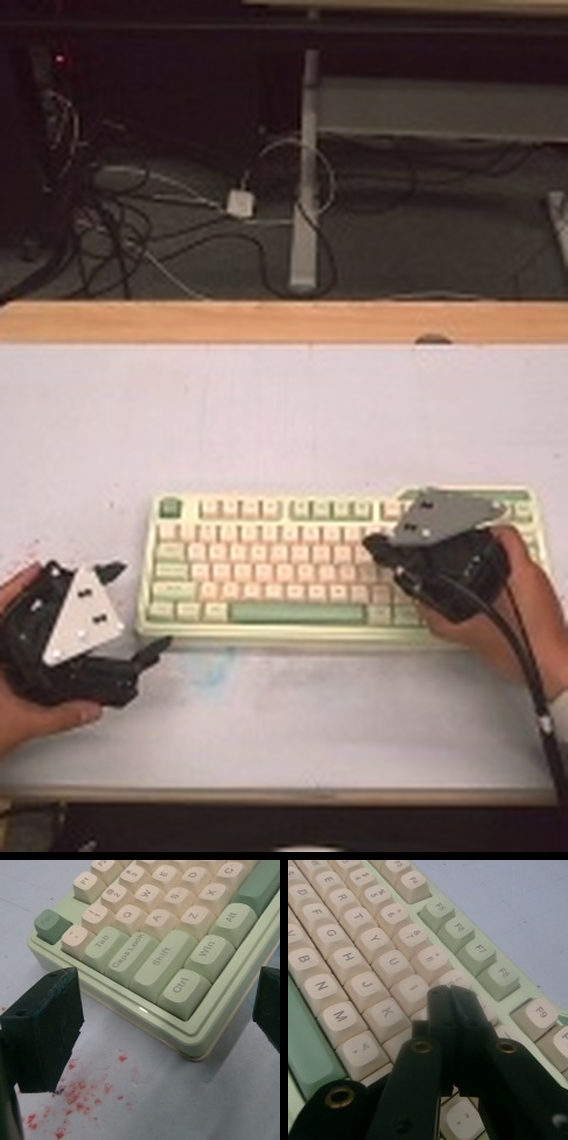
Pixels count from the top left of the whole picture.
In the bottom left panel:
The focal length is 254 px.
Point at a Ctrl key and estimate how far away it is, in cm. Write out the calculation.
Location: (181, 985)
Endpoints: (171, 1012), (197, 973)
Apparent span = √((197 - 171)² + (1012 - 973)²) = 47 px
Actual span ≈ 2.2 cm
Depth = focal length · actual span / apparent span = 254 · 2.2 / 47 = 11.9 cm
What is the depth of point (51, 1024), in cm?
8.1
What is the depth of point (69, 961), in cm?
15.3
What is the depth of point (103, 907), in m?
0.16
